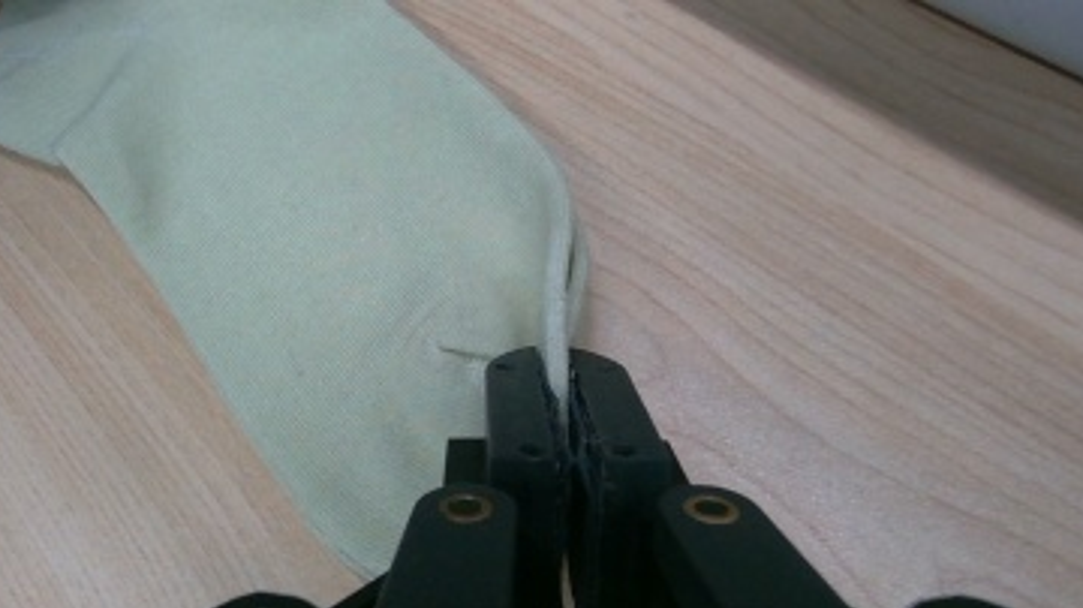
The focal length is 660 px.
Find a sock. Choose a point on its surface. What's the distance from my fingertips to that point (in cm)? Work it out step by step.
Where the fingertips would meet: at (547, 398), depth ≈ 11.2 cm
Sock: at (329, 191), depth ≈ 12.3 cm
Forward = object depth − fingertip depth = 12.3 − 11.2 = 1.1 cm
Right of the fingertips ≈ -4.0 cm
Down from the fingertips ≈ -3.9 cm
Total distance = √(forward² + right² + down²) = √(1.1² + (-4.0)² + (-3.9)²) = 5.7 cm
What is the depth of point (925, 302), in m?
0.113
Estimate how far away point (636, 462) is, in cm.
7.2
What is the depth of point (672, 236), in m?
0.124
